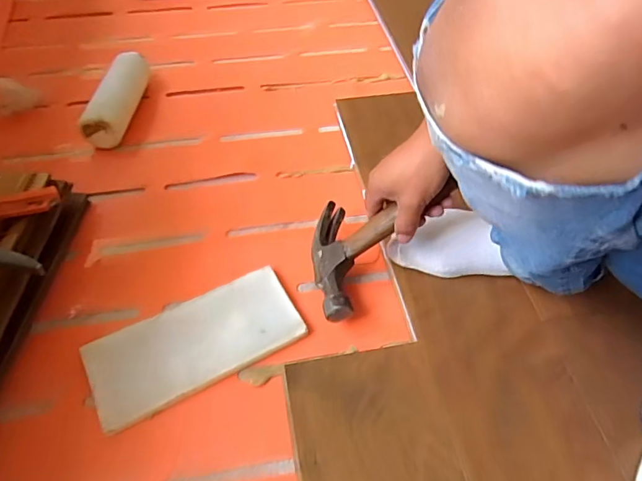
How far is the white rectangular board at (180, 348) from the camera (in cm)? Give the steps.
Edge pixels: (91, 395), (289, 296)
Actual size ≈ 24.9 cm
Size in pixels = √((289 - 91)² + (395 - 296)²) = 221 px
Focal length ≈ 460 px
Depth = focal length × actual size / size in pixels = 460 × 24.9 / 221 = 51.8 cm
